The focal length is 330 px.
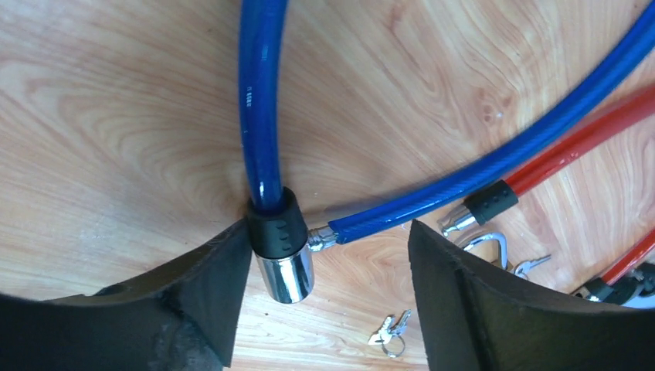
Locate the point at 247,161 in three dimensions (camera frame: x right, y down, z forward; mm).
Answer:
(-30, -9, 117)

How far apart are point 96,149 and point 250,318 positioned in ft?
0.444

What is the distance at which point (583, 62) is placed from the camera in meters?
0.158

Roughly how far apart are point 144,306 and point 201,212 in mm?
79

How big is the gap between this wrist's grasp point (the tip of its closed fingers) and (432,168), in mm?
63

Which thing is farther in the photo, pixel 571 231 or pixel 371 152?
pixel 571 231

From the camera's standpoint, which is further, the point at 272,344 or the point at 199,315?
the point at 272,344

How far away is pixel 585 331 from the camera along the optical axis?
4.8cm

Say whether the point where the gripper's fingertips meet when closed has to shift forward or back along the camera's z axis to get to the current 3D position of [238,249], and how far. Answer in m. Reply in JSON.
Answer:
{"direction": "back", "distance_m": 0.026}

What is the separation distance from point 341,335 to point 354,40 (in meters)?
0.228

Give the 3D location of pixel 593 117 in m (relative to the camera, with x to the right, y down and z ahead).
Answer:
(0.147, -0.040, 0.187)

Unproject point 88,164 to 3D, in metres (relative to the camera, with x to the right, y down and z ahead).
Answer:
(-0.081, -0.008, 0.109)

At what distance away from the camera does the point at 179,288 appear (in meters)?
0.076

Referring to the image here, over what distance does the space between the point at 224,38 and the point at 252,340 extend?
19.3 centimetres

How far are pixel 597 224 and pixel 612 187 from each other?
0.195 ft

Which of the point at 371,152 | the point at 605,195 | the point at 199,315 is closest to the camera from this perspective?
the point at 199,315

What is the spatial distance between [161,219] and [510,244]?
0.252m

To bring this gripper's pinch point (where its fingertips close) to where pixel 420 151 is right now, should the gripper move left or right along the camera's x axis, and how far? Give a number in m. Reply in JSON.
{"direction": "right", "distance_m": 0.043}

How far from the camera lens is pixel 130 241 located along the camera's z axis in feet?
0.443

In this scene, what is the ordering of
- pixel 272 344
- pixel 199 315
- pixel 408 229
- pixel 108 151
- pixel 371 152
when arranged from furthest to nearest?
pixel 272 344
pixel 408 229
pixel 371 152
pixel 108 151
pixel 199 315

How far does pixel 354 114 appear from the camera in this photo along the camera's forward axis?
0.132 m

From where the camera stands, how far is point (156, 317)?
66 mm

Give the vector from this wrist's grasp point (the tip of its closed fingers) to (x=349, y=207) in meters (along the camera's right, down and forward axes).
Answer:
(0.009, -0.008, 0.019)

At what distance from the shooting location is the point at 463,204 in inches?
7.91

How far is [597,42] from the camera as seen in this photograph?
0.152m

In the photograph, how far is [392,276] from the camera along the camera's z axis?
231mm

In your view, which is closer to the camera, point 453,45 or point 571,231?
point 453,45
